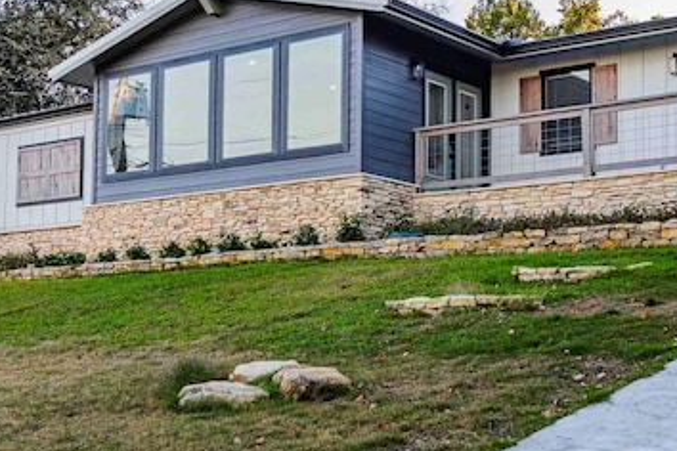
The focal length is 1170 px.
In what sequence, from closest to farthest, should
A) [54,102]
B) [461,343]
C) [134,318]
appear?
[461,343] < [134,318] < [54,102]

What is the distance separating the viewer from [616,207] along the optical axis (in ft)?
45.1

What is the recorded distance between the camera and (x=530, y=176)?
14.9 meters

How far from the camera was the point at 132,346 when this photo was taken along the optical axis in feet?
33.5

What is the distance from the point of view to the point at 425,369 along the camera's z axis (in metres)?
7.46

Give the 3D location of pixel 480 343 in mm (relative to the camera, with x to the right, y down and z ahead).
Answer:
(971, 800, 7939)

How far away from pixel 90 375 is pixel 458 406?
3.59m

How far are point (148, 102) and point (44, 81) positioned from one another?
7.99 metres

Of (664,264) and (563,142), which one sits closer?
(664,264)

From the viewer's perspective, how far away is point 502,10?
31.8 metres

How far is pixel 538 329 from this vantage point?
8126 mm

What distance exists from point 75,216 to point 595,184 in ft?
29.9

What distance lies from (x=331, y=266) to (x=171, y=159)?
4.96 m

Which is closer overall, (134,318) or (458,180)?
(134,318)

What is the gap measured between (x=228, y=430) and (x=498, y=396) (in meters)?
1.51

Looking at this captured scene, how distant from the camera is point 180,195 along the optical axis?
1701 cm

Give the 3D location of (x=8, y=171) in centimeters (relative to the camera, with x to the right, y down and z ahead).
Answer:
(-565, -95, 2046)

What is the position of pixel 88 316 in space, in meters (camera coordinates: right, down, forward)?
(-2.60, 0.94, 12.45)

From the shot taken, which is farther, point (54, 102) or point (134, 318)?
point (54, 102)

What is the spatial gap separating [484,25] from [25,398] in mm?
25004

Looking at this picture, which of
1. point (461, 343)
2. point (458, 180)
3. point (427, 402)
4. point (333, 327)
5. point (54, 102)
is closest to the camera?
point (427, 402)

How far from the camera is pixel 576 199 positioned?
1408 centimetres

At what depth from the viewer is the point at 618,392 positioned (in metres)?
6.14
